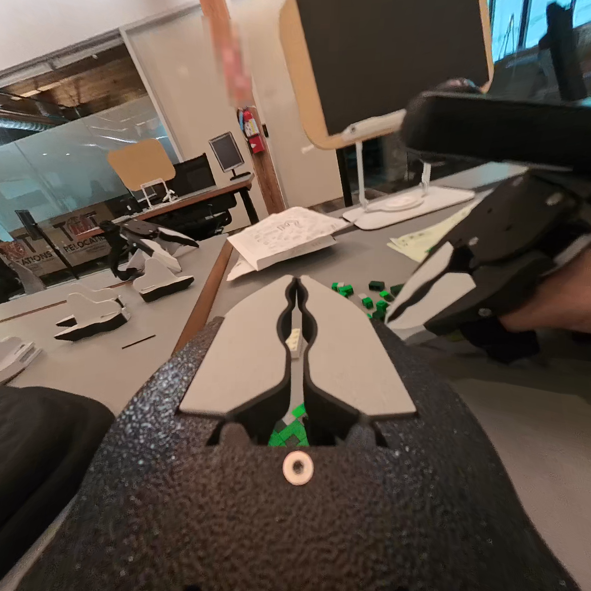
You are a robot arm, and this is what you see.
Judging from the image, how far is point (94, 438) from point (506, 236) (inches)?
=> The distance is about 11.4 inches.
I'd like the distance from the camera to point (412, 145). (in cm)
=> 12.7 centimetres from the camera.
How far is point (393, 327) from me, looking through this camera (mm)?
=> Its depth is about 200 millimetres.
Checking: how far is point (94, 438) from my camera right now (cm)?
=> About 17.0 centimetres from the camera.
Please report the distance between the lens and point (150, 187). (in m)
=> Maybe 1.696 metres.
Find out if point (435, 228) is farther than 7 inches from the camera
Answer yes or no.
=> Yes
